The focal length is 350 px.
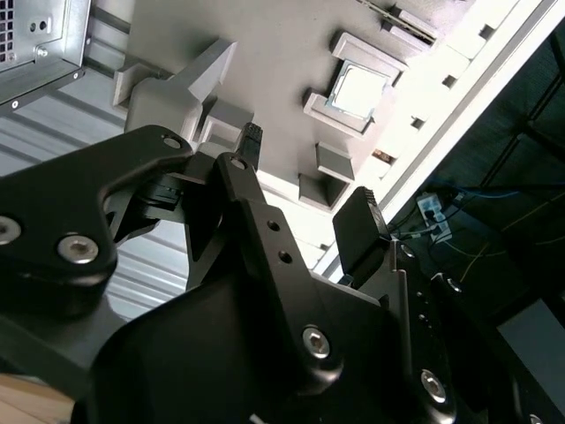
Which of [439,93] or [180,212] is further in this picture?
[439,93]

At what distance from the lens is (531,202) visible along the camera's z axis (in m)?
1.257

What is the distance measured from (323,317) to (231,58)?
245mm

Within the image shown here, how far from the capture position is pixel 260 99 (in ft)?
0.936

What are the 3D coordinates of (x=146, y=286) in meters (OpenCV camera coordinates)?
(-0.167, 0.095, 0.432)

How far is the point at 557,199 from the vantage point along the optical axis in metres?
1.249

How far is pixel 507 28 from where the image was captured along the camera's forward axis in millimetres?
254

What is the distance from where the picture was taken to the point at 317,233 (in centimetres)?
37.1

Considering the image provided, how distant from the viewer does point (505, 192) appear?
1105 millimetres

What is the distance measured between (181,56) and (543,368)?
1777 millimetres

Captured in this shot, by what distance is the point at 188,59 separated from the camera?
0.270m

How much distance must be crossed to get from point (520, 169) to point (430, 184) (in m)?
0.297

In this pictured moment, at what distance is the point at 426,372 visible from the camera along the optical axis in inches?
2.89

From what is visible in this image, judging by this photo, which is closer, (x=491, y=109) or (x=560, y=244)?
(x=491, y=109)

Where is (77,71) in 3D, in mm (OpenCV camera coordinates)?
(-161, -109, 272)

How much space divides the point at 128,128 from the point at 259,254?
111 millimetres

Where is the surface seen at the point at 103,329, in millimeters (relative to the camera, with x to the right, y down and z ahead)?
(-32, 21, 62)

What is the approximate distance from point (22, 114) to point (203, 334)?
345 millimetres

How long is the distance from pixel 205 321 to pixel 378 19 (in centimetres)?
25.5

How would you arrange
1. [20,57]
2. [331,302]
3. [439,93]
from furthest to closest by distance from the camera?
[439,93], [20,57], [331,302]

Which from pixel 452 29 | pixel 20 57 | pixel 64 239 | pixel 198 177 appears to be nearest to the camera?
pixel 64 239

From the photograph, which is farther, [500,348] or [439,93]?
[439,93]

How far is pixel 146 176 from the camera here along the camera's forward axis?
92mm
